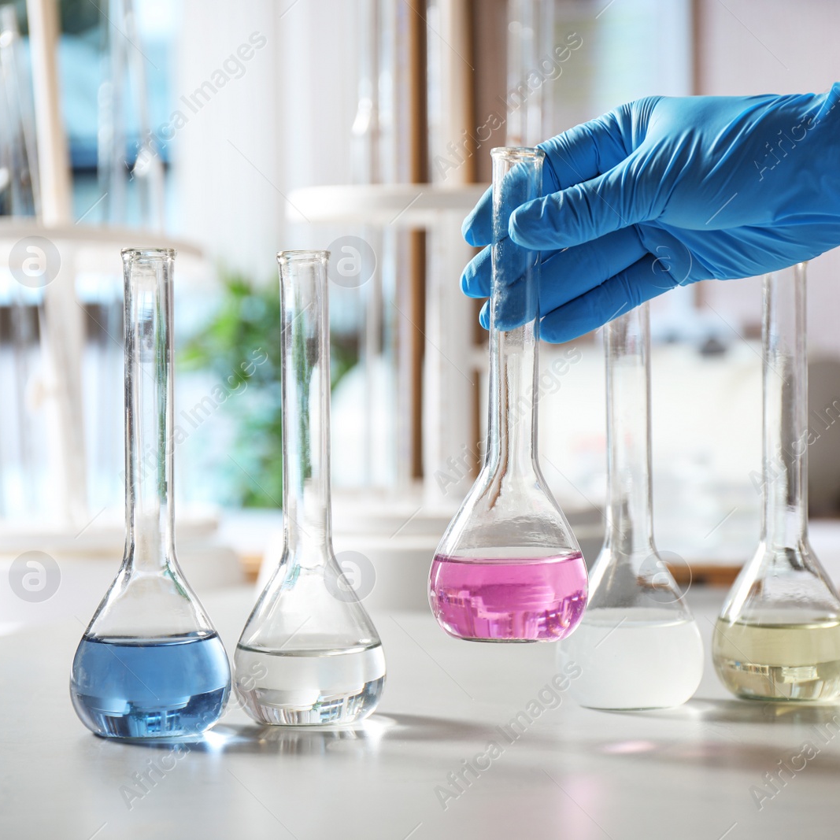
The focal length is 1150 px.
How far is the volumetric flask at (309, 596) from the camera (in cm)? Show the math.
Opposite edges: (309, 249), (309, 726)
Physical span: about 25.2 cm
Span in pixels = 726 - 249 = 477 px
Depth = focal length * physical span / span in pixels = 1150 * 25.2 / 477 = 60.8 cm
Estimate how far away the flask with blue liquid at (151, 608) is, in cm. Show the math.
Opposite edges: (151, 250), (148, 738)
Physical span: about 25.1 cm
Span in pixels = sqrt((151 - 148)^2 + (738 - 250)^2) = 488 px
Depth = focal length * physical span / span in pixels = 1150 * 25.1 / 488 = 59.1 cm
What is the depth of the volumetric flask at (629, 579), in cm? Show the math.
Opposite edges: (632, 310), (629, 708)
Physical span: about 23.1 cm
Span in pixels = sqrt((632 - 629)^2 + (708 - 310)^2) = 398 px
Depth = focal length * physical span / span in pixels = 1150 * 23.1 / 398 = 66.7 cm
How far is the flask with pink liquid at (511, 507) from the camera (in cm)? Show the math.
Opposite edges: (508, 146), (508, 641)
Physical span: about 26.0 cm
Span in pixels = 641 - 146 = 495 px
Depth = focal length * physical span / span in pixels = 1150 * 26.0 / 495 = 60.4 cm
